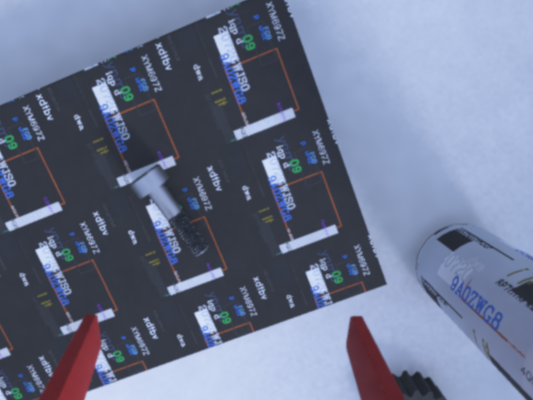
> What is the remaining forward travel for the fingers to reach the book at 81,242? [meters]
Approx. 0.082m.
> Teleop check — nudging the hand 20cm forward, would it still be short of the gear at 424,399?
No.
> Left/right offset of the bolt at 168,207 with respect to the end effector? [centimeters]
2.9cm left.
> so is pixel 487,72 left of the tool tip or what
No.
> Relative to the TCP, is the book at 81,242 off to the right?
No.
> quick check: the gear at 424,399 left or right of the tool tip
Right.
